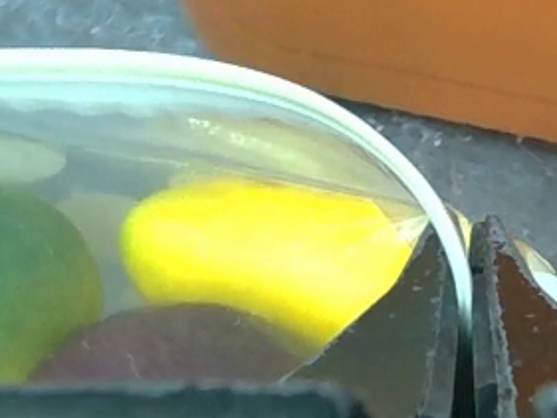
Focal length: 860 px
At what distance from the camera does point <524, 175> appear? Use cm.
About 41.1 centimetres from the camera.
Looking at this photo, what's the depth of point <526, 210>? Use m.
It's about 0.402 metres away.
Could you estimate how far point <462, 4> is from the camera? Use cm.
Close to 31.7 centimetres.
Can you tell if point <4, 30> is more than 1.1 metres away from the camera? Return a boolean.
false
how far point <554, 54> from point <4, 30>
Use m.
Roughly 0.321 metres.
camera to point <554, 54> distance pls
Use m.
Roughly 0.326 metres.
